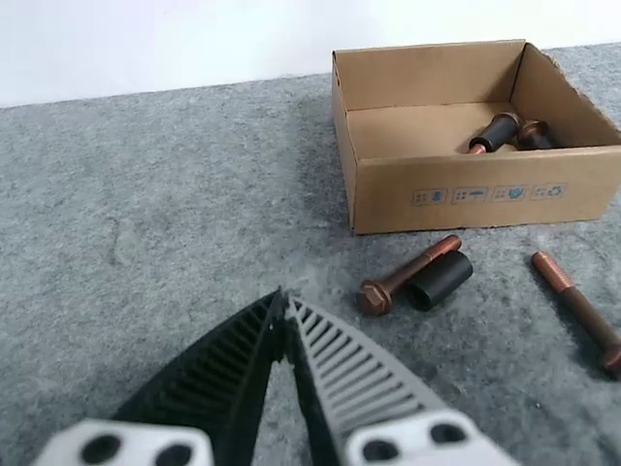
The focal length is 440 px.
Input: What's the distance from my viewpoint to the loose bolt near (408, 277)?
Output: 229 mm.
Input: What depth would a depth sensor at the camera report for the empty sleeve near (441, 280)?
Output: 221 mm.
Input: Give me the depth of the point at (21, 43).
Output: 374 mm.
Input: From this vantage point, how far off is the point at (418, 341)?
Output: 212 mm.
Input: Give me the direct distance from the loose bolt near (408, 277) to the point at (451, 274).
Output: 22 mm.
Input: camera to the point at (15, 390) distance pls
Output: 205 mm.
